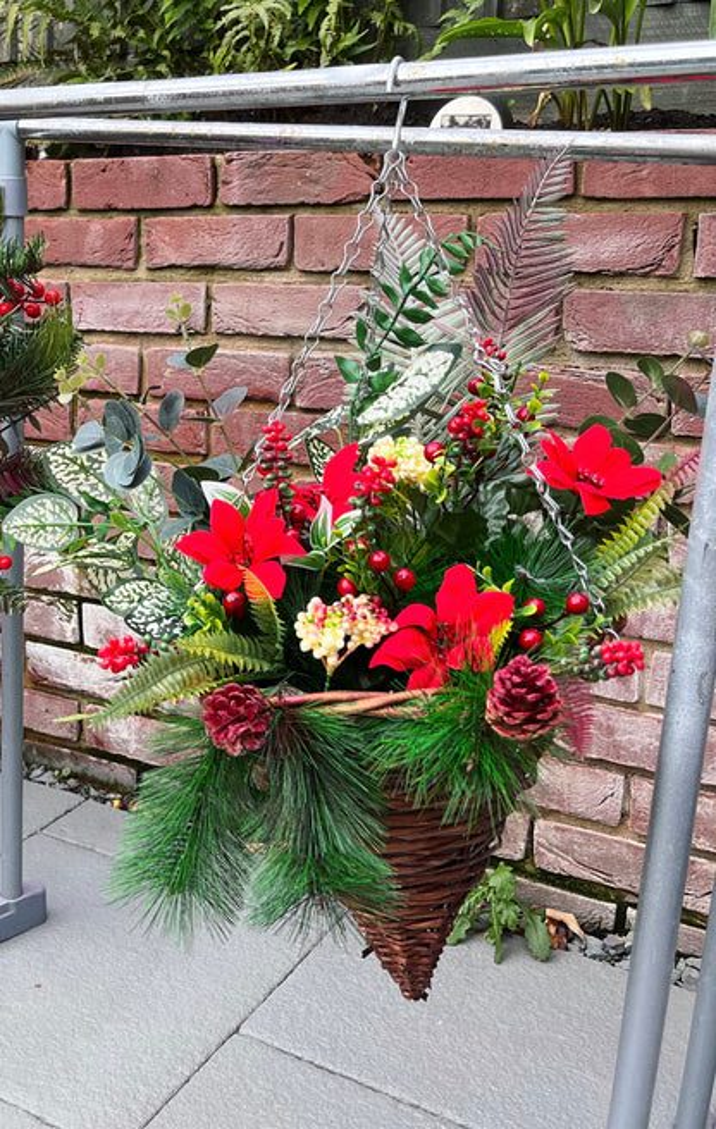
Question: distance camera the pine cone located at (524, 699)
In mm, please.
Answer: 1067

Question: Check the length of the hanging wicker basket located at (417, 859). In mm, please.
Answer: 245

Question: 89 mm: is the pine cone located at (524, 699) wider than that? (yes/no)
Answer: No

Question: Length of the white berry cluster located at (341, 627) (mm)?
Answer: 70

